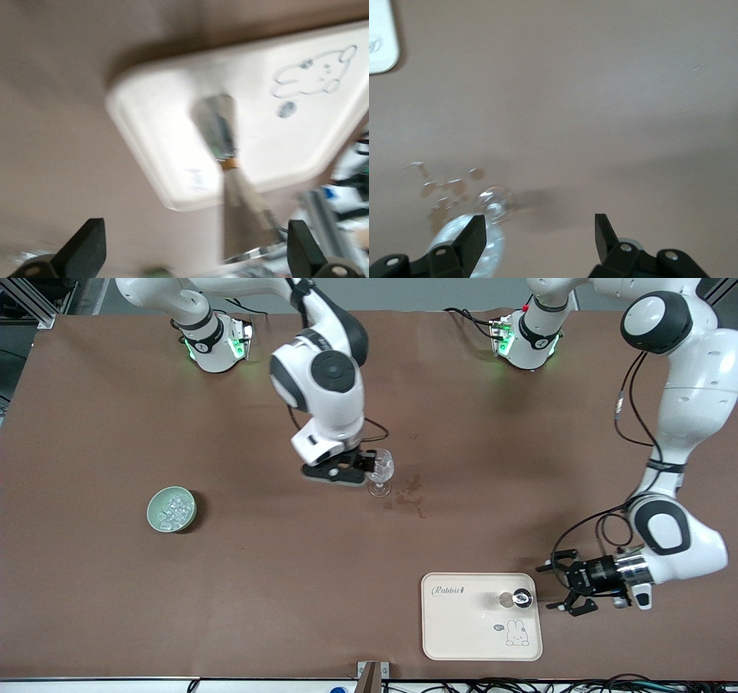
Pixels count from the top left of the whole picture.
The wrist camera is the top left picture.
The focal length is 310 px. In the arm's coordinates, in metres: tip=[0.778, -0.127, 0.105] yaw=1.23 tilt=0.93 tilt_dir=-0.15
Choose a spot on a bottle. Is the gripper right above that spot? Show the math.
Bottle: pixel (232, 181)
Spot straight below the gripper: (163, 90)
Gap right in the image ≈ 0.031 m
Gap up in the image ≈ -0.020 m
Image right, in the arm's axes = (cos(yaw), sin(yaw)) = (cos(1.23), sin(1.23)) = (0.334, 0.942)
Image up, in the arm's axes = (-sin(yaw), cos(yaw)) = (-0.942, 0.334)
Move = gap right × image right + gap up × image up = 0.031 × (0.334, 0.942) + (-0.020) × (-0.942, 0.334) = (0.029, 0.023) m
New position = tip + move = (0.778, -0.127) + (0.029, 0.023) = (0.807, -0.104) m
Length of the move = √(0.029² + 0.023²) = 0.037 m
Lined up (within 0.02 m)? 0.037 ≥ 0.02, so no
